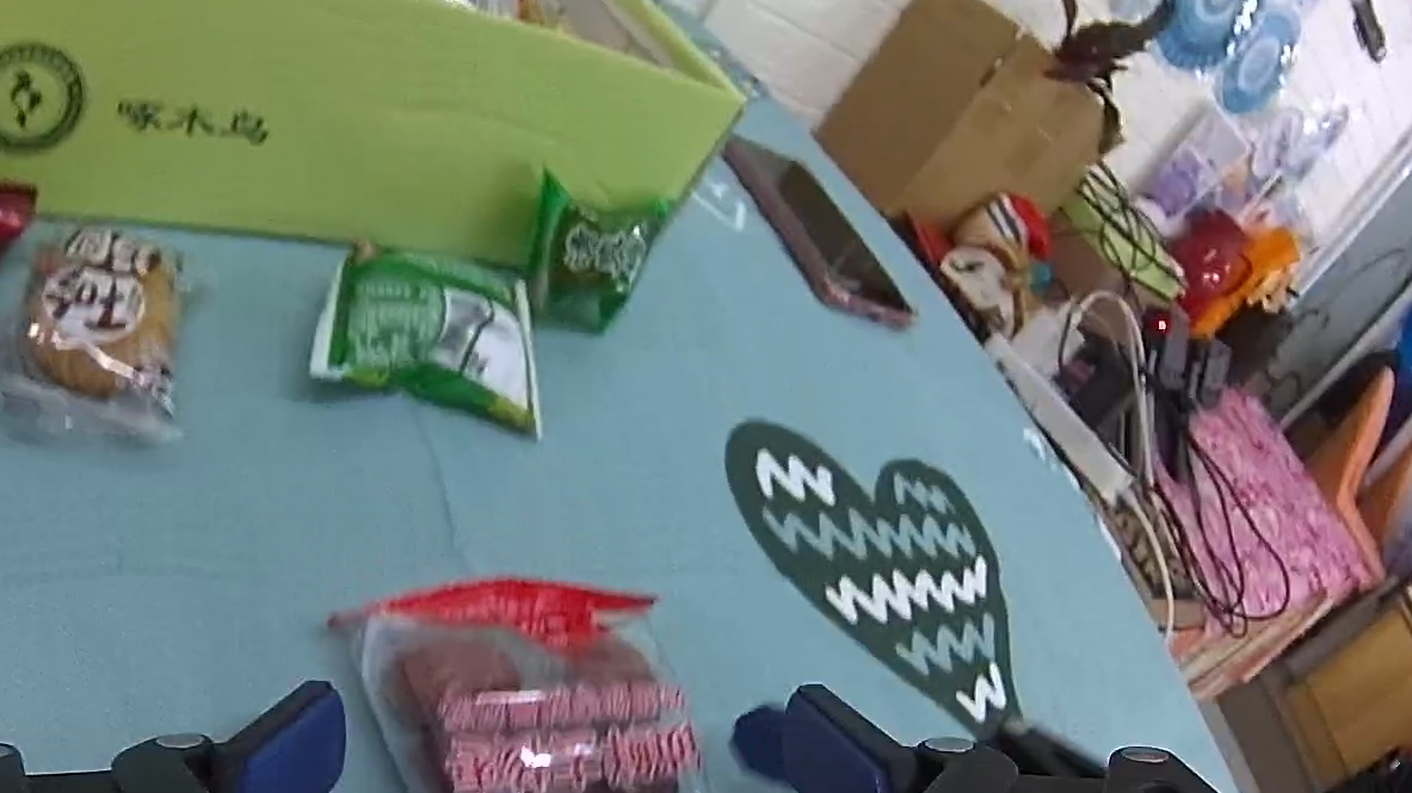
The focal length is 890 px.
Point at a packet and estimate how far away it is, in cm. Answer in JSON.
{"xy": [438, 330], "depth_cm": 24.3}
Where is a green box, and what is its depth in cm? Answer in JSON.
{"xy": [153, 82], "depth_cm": 21.0}
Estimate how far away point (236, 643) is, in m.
0.183
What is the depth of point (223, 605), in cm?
18.7
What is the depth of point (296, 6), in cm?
20.9
